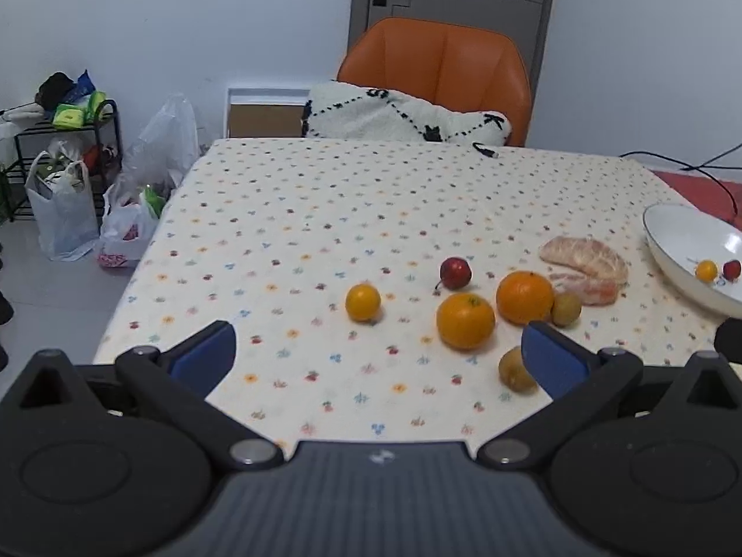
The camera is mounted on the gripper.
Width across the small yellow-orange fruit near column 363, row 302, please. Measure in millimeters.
25 mm
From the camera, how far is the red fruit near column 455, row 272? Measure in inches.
13.1 in
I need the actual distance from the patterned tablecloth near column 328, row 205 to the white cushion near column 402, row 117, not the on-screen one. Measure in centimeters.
57.9 cm
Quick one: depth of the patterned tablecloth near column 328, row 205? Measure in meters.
0.441 m
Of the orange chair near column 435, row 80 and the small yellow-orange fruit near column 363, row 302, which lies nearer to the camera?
the small yellow-orange fruit
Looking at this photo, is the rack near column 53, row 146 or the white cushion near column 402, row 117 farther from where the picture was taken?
the rack
